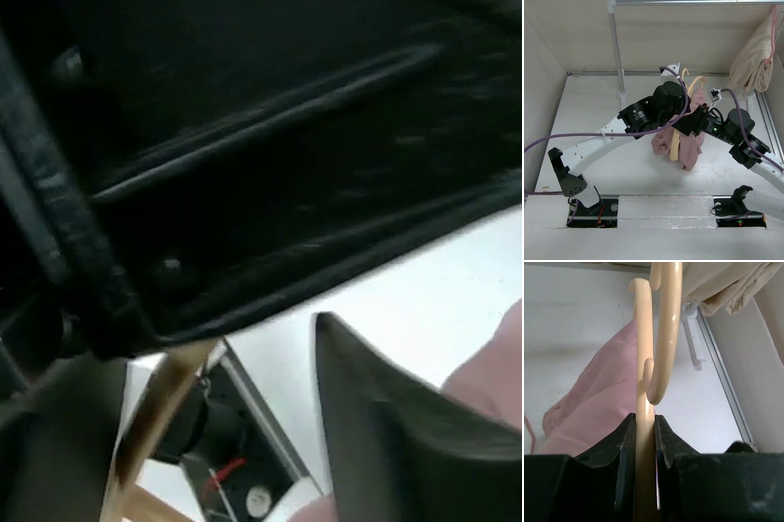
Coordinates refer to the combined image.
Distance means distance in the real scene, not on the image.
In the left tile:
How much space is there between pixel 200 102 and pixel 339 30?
0.020m

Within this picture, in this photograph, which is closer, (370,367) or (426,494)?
(426,494)

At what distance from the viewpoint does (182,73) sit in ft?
0.244

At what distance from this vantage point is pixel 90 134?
7.3cm

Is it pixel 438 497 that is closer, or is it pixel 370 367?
pixel 438 497

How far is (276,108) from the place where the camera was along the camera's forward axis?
75 millimetres

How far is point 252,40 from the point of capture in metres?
0.073

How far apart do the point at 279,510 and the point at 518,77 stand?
52.9cm

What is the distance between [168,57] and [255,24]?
12mm

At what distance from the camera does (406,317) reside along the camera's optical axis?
53.6 centimetres

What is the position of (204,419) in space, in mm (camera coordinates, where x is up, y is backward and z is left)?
(-155, -571, 56)

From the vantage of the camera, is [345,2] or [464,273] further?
[464,273]

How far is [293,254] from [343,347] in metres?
0.043

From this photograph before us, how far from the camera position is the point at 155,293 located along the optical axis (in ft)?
0.258

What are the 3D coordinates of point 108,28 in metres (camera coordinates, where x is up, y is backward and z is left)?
(0.029, -0.072, 0.019)

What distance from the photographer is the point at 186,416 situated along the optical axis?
547 millimetres

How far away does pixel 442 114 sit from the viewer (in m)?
0.076
